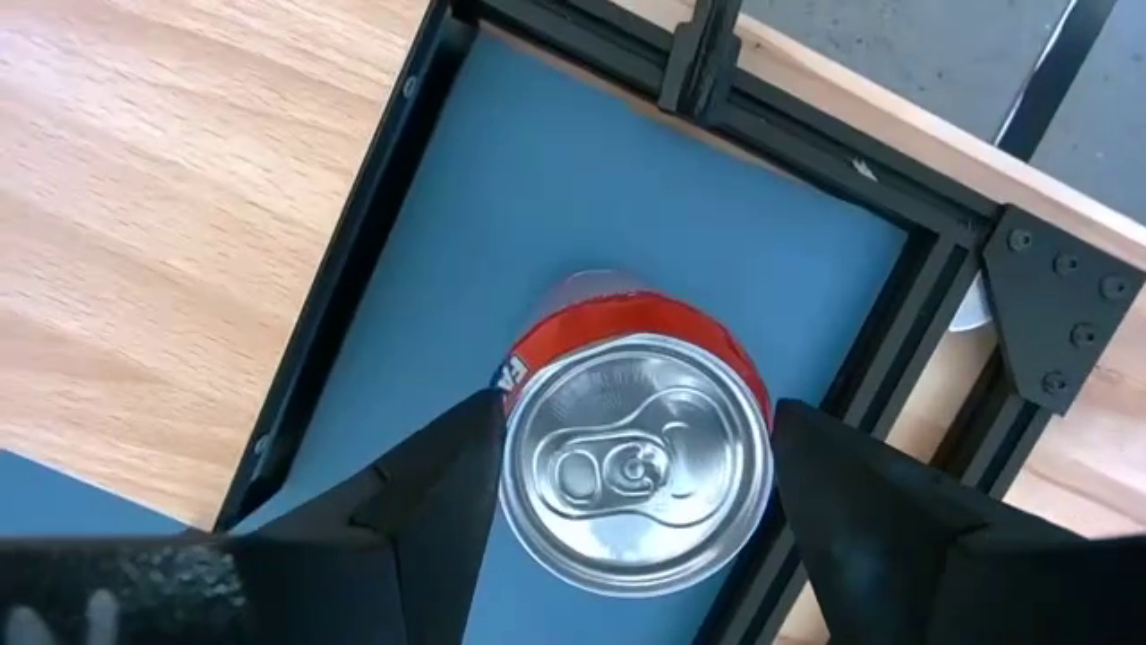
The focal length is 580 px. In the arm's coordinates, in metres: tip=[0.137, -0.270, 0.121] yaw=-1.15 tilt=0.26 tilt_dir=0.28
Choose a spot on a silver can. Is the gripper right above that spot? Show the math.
Silver can: at (638, 455)
Going straight down, the gripper lands at: (635, 424)
Error right in the image ~ 0.000 m
Error up in the image ~ -0.004 m
Image right, in the arm's axes = (cos(yaw), sin(yaw)) = (cos(-1.15), sin(-1.15)) = (0.408, -0.913)
Image up, in the arm's axes = (-sin(yaw), cos(yaw)) = (0.913, 0.408)
Move = error right * image right + error up * image up = 0.000 * (0.408, -0.913) + (-0.004) * (0.913, 0.408) = (-0.004, -0.002) m
New position = tip + move = (0.137, -0.270) + (-0.004, -0.002) = (0.133, -0.272) m
Distance to move = sqrt((-0.004)**2 + (-0.002)**2) = 0.004 m
Lined up (within 0.02 m)? 0.004 < 0.02, so yes
